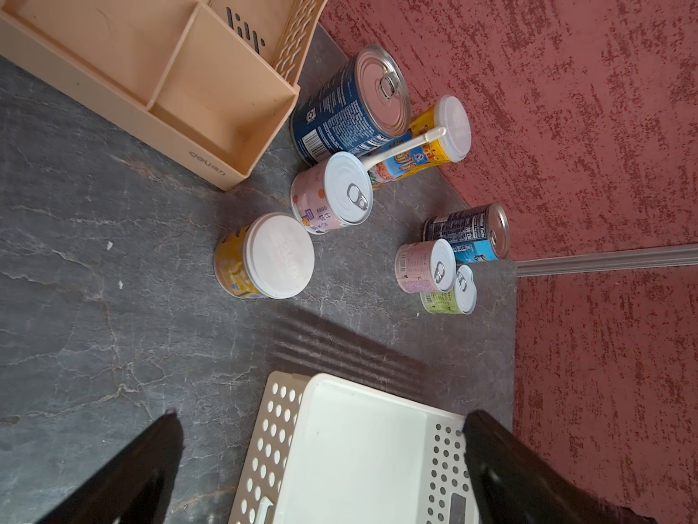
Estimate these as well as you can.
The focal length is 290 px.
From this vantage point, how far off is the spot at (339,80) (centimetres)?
I'd estimate 29.3 cm.
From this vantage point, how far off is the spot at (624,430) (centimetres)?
I'd estimate 68.0 cm.
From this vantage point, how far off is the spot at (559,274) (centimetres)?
I'd estimate 87.0 cm.
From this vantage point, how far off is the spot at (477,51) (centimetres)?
I'd estimate 43.3 cm.
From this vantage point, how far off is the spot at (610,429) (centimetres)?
I'd estimate 69.3 cm.
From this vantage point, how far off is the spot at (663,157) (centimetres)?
I'd estimate 52.9 cm.
